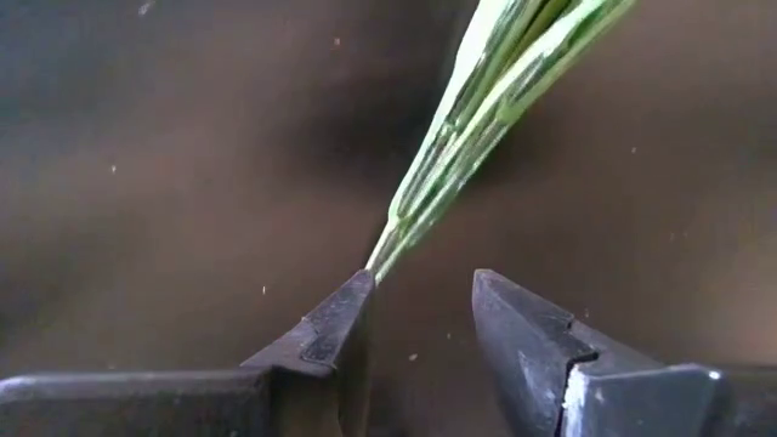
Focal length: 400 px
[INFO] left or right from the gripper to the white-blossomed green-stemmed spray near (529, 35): Right
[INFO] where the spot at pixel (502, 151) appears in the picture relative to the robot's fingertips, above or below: Above
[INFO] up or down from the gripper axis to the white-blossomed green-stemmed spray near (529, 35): Up
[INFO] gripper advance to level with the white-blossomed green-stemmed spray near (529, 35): 2 cm
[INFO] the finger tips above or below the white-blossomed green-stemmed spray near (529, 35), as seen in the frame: Below
